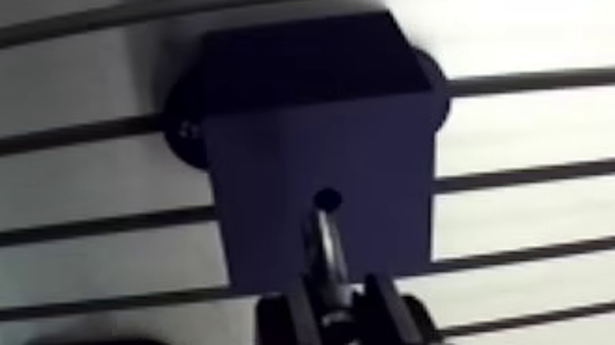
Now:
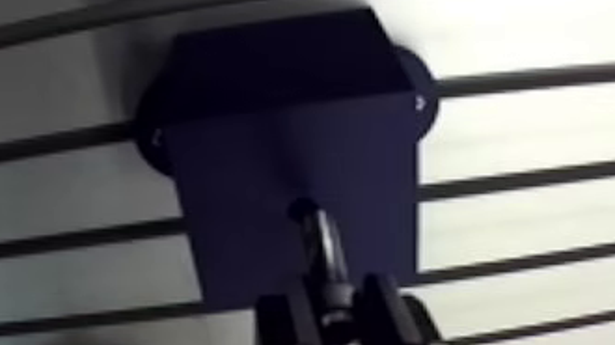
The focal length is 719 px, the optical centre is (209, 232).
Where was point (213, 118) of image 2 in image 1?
[247, 113]
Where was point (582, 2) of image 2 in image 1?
[586, 9]
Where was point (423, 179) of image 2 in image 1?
[438, 173]
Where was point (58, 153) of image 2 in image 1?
[88, 143]
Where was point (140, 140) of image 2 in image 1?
[168, 132]
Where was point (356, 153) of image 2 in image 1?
[378, 148]
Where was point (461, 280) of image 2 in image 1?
[469, 269]
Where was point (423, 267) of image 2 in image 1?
[437, 256]
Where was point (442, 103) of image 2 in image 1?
[453, 102]
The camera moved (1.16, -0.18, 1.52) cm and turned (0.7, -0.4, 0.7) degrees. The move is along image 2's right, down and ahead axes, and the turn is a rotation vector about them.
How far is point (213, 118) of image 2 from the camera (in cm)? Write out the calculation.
In image 1: (247, 113)
Lens distortion: small
With the camera's turn undone = (247, 113) rotated by (-0.7, 0.4, -0.7) degrees = (251, 121)
Disparity in x = 251 − 213 = 38 px
Pixels from centre = 251 − 209 = 42 px
Depth = (focal length × move right − pixels from centre × move ahead) / disparity = (719 × 1.16 − 42 × 1.52) / 38 = (834.04 − 63.84) / 38 = 770.2 / 38 = 20.3 cm
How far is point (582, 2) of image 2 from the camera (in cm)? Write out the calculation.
In image 1: (586, 9)
Lens distortion: too large to triangulate
Depth ≈ 24.4 cm
